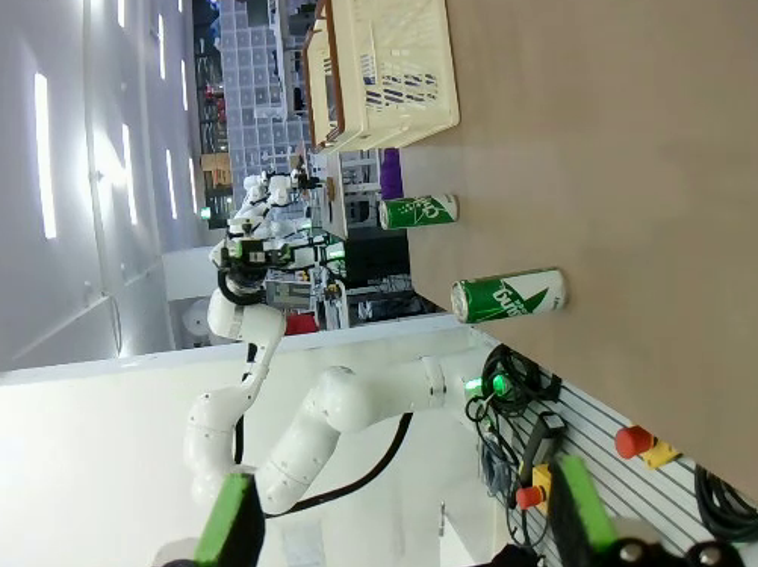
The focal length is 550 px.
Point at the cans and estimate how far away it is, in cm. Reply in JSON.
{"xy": [416, 210], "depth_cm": 93.6}
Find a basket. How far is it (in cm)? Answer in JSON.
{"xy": [379, 65], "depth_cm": 82.6}
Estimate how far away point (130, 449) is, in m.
1.957
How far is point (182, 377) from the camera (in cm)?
194.8
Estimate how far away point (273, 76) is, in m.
6.647
